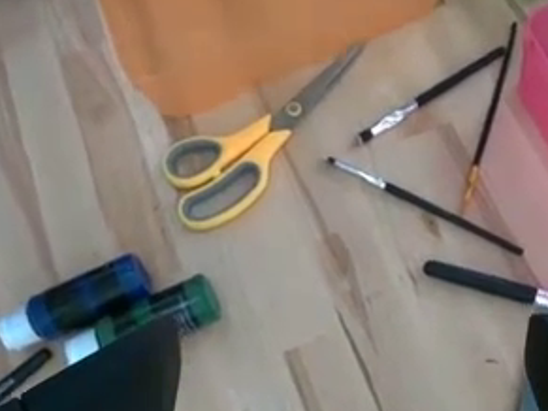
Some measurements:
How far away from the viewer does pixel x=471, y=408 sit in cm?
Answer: From where the picture was taken, pixel x=471, y=408 is about 37.3 cm away.
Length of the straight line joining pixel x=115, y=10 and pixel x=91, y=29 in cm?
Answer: The distance separating pixel x=115, y=10 and pixel x=91, y=29 is roughly 4.6 cm.
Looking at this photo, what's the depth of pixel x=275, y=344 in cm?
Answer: From where the picture was taken, pixel x=275, y=344 is about 40.6 cm away.
